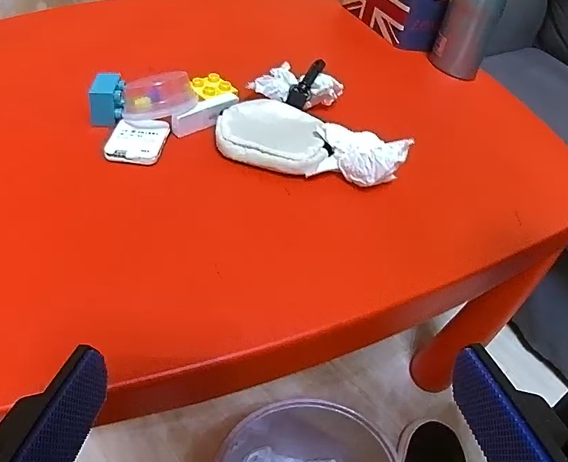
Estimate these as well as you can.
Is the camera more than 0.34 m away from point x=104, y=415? no
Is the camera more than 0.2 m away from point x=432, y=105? yes
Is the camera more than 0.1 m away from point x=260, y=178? yes
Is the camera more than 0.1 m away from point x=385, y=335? yes
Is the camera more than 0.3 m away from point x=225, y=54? yes
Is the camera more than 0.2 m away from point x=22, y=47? yes
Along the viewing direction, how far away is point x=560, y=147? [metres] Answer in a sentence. The camera is separated from point x=560, y=147 by 0.429 m.
